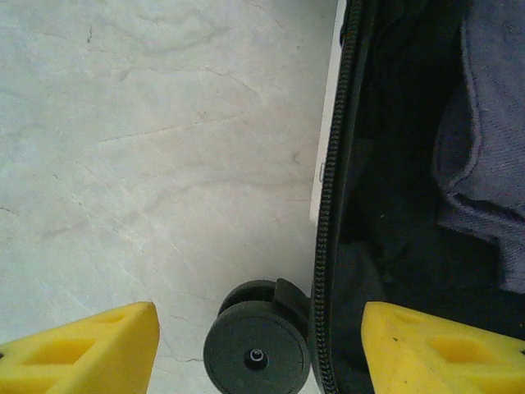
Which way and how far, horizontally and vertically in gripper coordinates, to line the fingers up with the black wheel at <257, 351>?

0.1 cm left, 7.1 cm down

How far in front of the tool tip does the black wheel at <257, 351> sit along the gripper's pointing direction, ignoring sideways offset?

Approx. 4.6 cm

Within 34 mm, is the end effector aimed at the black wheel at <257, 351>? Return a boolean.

False

